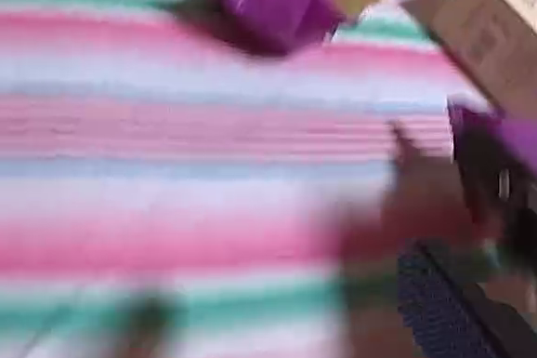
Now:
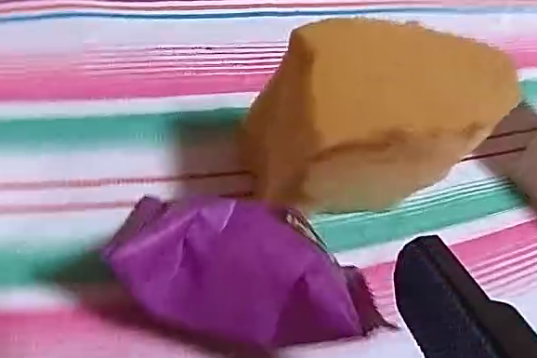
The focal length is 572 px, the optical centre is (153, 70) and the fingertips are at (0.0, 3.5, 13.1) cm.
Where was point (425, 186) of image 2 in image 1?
[373, 2]
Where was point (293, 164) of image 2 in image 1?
out of view
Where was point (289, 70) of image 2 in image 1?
out of view
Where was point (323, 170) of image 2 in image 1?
out of view
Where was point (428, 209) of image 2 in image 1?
[374, 25]
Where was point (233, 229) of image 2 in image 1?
out of view
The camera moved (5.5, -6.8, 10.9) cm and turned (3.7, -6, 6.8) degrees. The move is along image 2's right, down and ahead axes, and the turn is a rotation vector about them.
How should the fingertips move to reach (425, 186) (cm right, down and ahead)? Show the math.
Match in image 1: (373, 2)
Lens distortion: too large to triangulate
Depth by eye ≈ 16.2 cm
Right of the camera ≈ 8.5 cm
Down from the camera ≈ 3.6 cm
Offset = (right, down, depth) - fingertips = (8.5, 3.6, 16.2) - (0.0, 3.5, 13.1) = (8.5, 0.1, 3.1) cm
Is that point where the fingertips would close? no
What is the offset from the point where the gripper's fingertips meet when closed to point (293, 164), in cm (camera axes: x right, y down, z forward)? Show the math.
Match in image 1: out of view, so can't triangulate
Depth by eye ≈ 13.7 cm
Right of the camera = (x - centre x) × depth / focal length = (293 - 153) × 13.7 / 572 = 3.4 cm
Down from the camera = (y - centre y) × depth / focal length = (164 - 70) × 13.7 / 572 = 2.3 cm
Offset = (right, down, depth) - fingertips = (3.4, 2.3, 13.7) - (0.0, 3.5, 13.1) = (3.4, -1.2, 0.6) cm
Is that point where the fingertips would close? maybe
